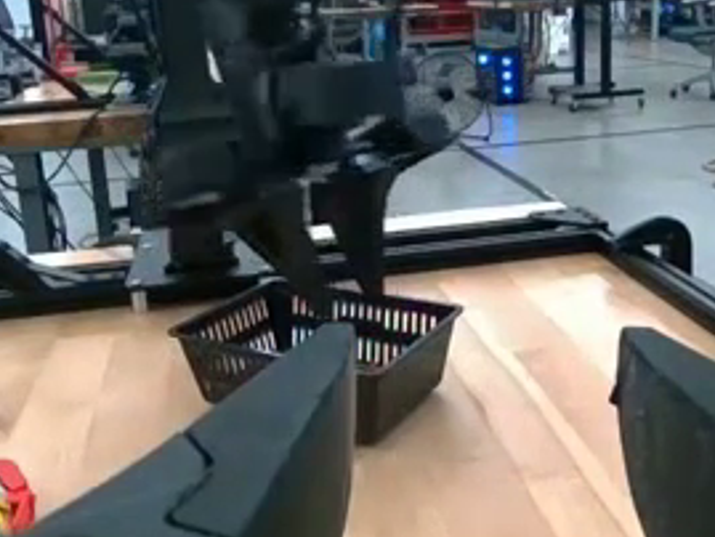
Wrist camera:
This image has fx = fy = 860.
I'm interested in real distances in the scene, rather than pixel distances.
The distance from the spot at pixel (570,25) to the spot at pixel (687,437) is 5.379 m.
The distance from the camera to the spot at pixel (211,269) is 0.760 m.
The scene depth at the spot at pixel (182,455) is 0.072 m.
